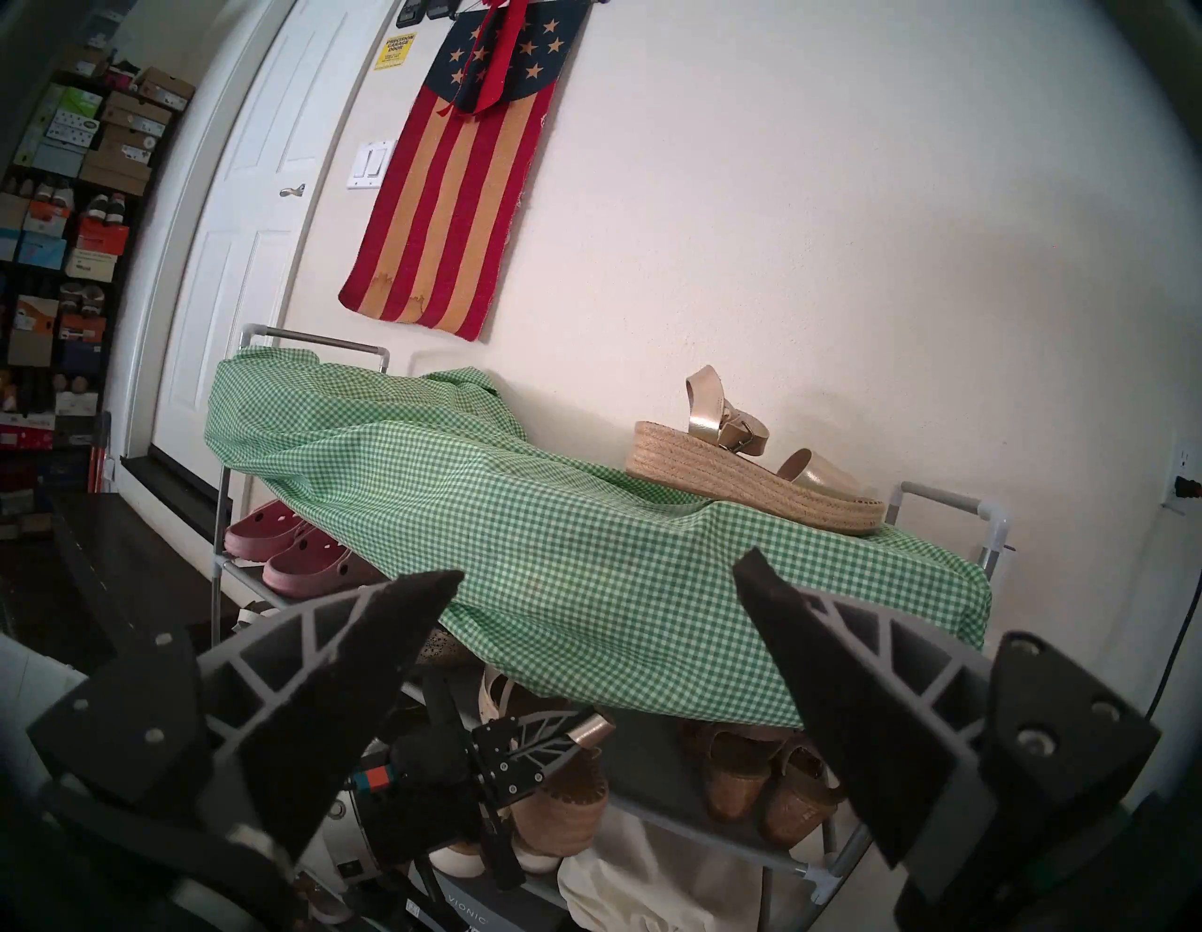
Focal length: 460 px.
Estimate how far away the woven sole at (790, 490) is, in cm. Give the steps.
Actual size ≈ 24.7 cm
Opposite edges: (632, 446), (883, 516)
Size in pixels = √((883 − 632)² + (516 − 446)²) = 261 px
Distance from the camera = focal length × actual size ÷ size in pixels = 460 × 24.7 ÷ 261 = 43.5 cm
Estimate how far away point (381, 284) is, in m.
0.863
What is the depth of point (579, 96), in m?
0.740
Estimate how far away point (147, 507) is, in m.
1.263
